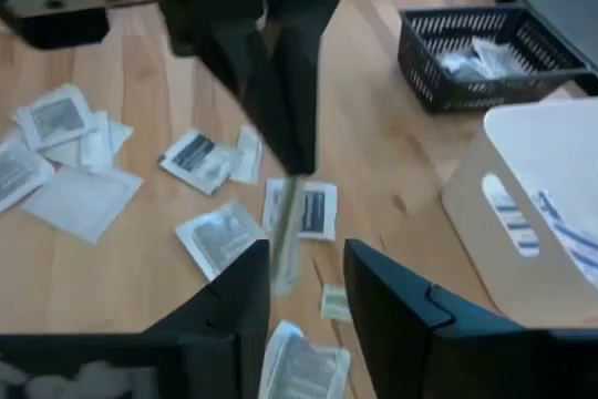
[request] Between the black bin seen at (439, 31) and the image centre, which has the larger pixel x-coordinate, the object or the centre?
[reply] the object
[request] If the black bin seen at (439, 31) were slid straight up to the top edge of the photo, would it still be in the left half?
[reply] no
